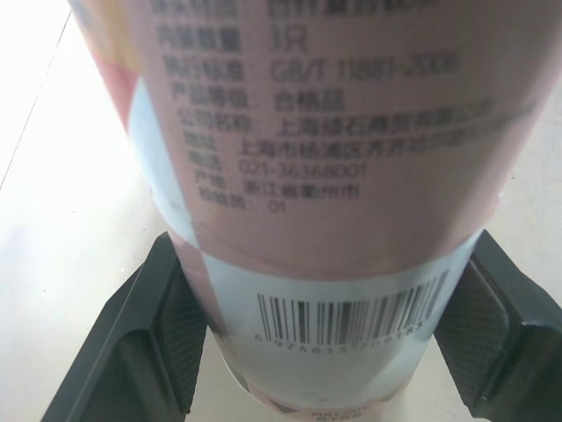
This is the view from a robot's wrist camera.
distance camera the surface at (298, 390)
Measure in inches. That's 2.6 inches.
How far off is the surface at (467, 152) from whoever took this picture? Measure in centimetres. 4.6 centimetres.
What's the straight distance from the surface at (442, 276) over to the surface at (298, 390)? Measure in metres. Around 0.035 metres, point to point.
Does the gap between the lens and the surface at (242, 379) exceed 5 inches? no
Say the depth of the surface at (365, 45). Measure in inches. Maybe 1.4 inches.
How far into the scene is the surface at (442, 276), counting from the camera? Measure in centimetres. About 5.5 centimetres.
